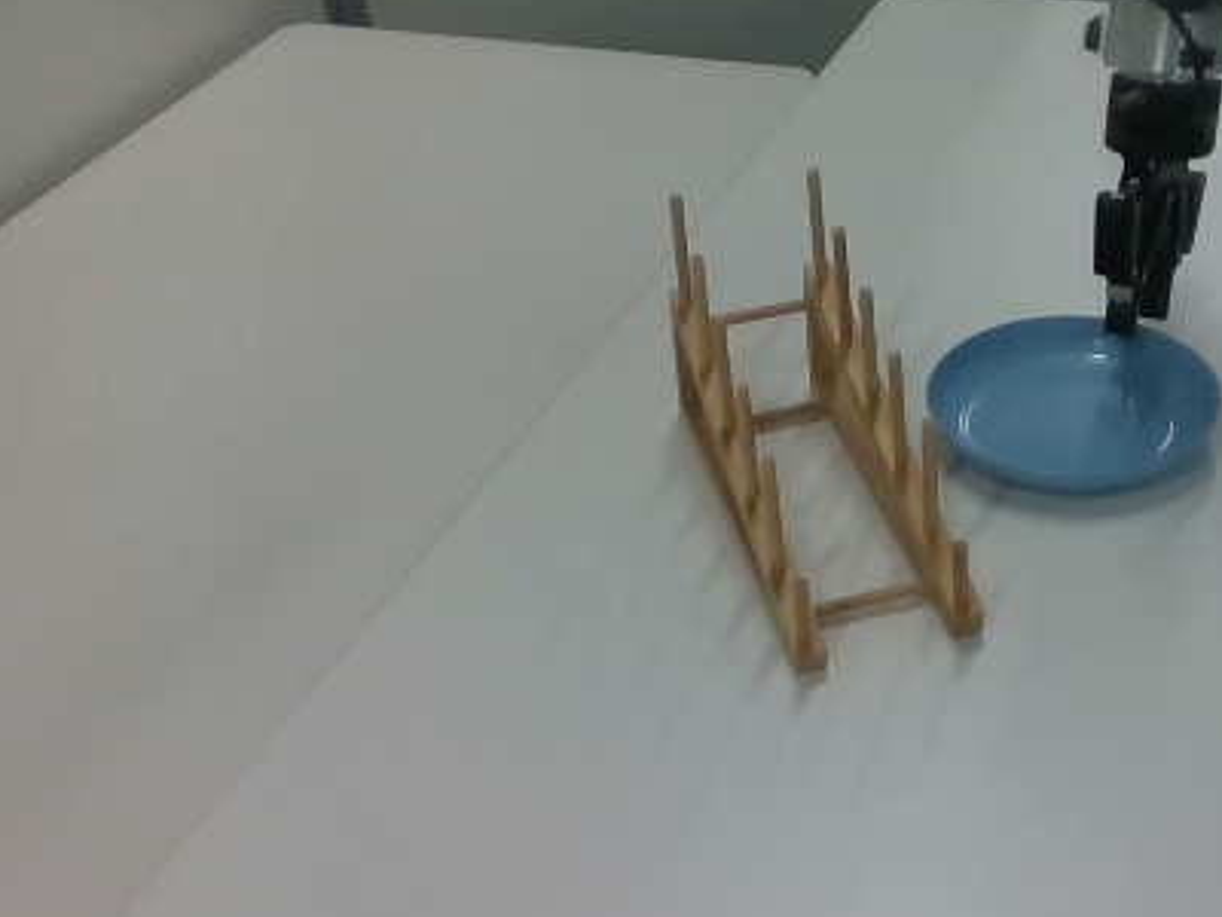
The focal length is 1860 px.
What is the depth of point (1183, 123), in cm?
124.0
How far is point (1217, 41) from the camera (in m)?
1.22
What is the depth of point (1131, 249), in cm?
124.8
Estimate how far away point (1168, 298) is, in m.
1.34
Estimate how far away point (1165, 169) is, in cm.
127.0
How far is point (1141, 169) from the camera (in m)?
1.25
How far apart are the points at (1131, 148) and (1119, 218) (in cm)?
5.2
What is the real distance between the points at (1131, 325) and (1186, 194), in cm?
9.8
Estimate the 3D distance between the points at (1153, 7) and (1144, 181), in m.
0.11
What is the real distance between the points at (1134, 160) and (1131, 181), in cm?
1.5
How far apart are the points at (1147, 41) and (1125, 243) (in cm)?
13.2
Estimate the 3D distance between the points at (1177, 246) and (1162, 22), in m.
0.17
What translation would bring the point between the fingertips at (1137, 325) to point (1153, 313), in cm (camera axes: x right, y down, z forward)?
1.5, -1.1, 2.0
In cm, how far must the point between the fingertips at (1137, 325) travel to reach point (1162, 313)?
2.8
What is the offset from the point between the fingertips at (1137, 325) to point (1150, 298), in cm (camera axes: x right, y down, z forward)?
1.2, -2.1, 1.8
